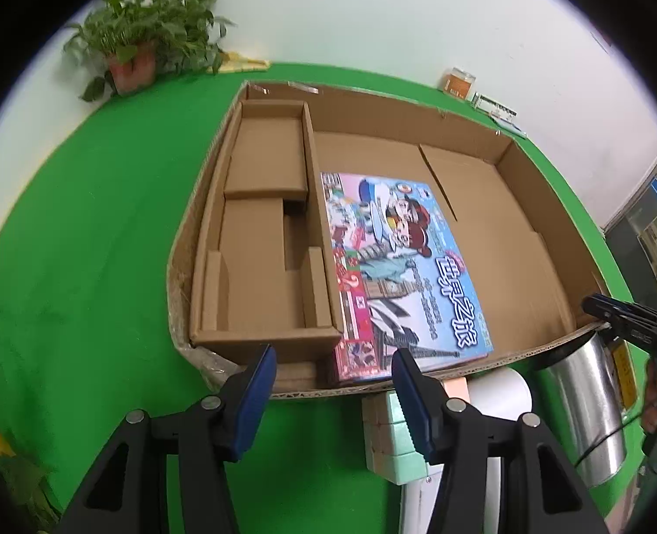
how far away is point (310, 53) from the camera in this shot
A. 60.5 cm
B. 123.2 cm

A

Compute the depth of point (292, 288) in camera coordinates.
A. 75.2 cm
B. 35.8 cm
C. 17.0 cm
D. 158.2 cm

C

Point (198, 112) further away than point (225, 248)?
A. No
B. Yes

B

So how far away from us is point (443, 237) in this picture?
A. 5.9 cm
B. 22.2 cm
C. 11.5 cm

B

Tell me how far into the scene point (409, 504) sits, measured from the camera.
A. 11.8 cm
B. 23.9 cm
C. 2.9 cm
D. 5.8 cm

A

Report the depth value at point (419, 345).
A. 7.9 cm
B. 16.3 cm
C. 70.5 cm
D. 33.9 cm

B

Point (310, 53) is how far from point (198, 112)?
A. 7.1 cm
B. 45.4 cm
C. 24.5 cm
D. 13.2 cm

B

